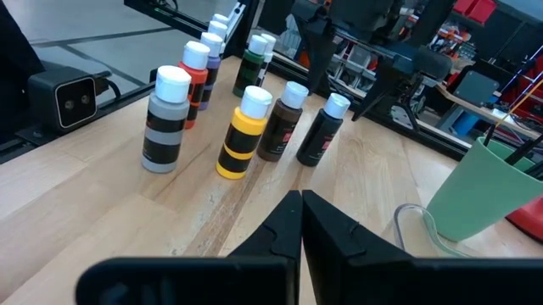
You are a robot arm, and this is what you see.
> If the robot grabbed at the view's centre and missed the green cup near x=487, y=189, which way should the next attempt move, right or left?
right
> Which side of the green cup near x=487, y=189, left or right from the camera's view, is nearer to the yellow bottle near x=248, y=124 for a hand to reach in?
left
